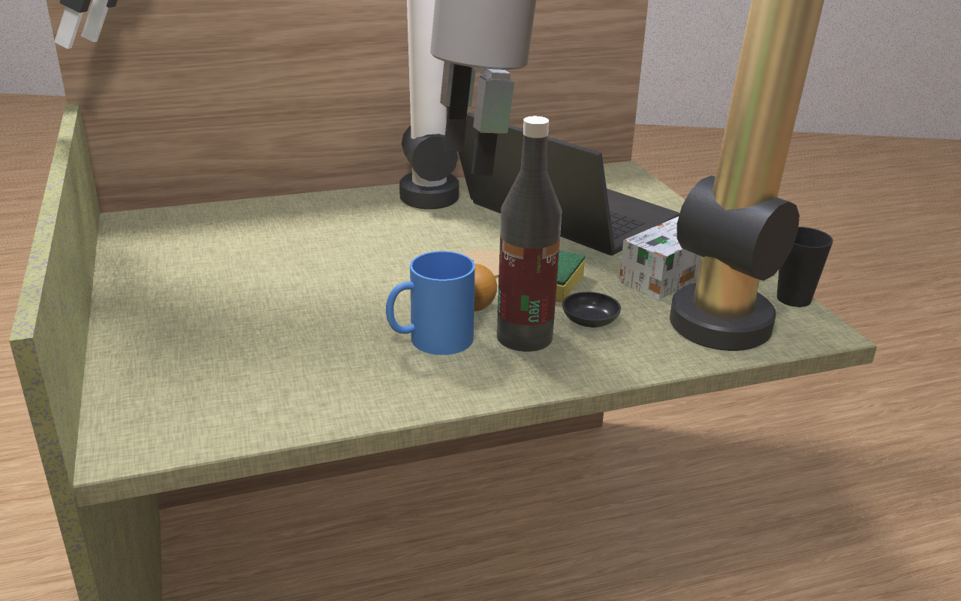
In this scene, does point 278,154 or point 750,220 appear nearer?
point 750,220

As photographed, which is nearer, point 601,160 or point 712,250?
point 712,250

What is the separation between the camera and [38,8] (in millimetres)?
4226

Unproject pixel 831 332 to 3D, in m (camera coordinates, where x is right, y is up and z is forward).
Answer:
(0.484, -0.044, 1.254)

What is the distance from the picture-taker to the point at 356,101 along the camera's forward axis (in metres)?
1.63

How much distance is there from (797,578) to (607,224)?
0.87 meters

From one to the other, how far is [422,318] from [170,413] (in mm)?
324

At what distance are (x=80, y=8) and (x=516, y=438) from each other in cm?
129.7

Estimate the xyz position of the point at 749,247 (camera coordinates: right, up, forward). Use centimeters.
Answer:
(33.3, 6.5, 112.4)

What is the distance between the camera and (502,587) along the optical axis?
5.725ft

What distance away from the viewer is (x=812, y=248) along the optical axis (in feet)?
4.12

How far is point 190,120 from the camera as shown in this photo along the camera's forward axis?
1555mm

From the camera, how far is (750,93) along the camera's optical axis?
3.560ft

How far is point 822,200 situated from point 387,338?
2.72 metres

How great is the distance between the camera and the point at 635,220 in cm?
154.1

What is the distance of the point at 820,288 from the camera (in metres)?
2.85

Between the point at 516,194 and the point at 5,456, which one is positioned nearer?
the point at 516,194
